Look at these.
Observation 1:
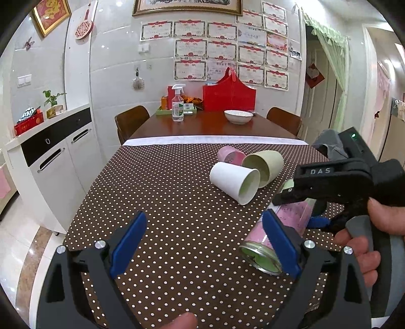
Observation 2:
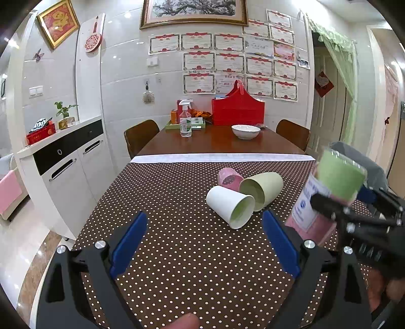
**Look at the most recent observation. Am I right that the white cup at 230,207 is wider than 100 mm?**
no

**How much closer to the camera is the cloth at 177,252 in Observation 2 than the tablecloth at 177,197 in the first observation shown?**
64 mm

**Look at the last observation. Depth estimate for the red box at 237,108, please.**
1111 mm

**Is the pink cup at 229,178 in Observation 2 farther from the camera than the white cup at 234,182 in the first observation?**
yes

